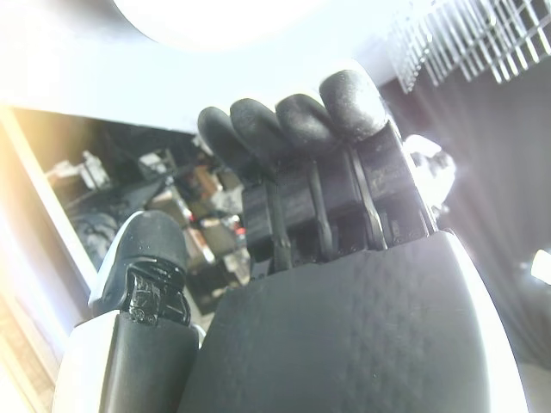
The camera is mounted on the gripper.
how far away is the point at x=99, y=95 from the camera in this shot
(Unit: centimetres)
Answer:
29.9 centimetres.
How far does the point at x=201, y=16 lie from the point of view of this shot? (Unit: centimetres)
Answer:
25.7 centimetres.
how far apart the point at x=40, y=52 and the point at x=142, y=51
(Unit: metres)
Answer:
0.082 metres.
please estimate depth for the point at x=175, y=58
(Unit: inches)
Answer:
11.9 inches.
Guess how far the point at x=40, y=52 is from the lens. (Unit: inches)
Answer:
8.3 inches.
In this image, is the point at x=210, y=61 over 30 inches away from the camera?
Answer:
No.
